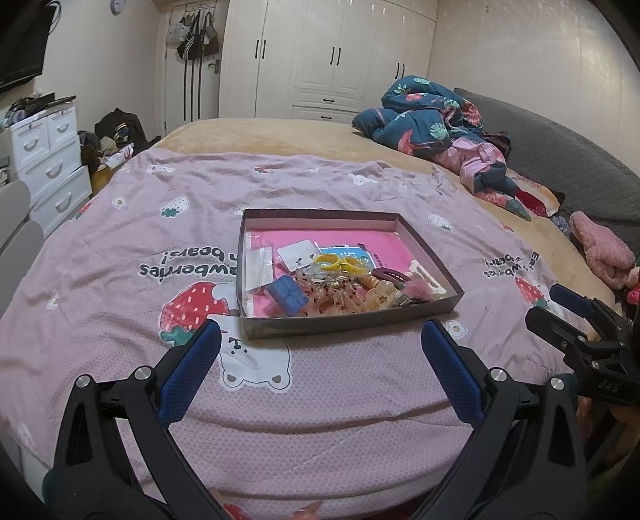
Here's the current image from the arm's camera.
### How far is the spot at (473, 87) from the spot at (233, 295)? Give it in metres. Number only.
2.726

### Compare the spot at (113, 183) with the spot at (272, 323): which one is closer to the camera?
spot at (272, 323)

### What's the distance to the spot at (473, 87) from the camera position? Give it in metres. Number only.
1.653

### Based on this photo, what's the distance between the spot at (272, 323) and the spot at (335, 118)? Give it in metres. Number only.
2.802

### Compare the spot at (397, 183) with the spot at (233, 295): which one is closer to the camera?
spot at (233, 295)

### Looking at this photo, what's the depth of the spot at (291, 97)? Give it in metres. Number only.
2.254

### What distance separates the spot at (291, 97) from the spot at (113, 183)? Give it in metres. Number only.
2.363

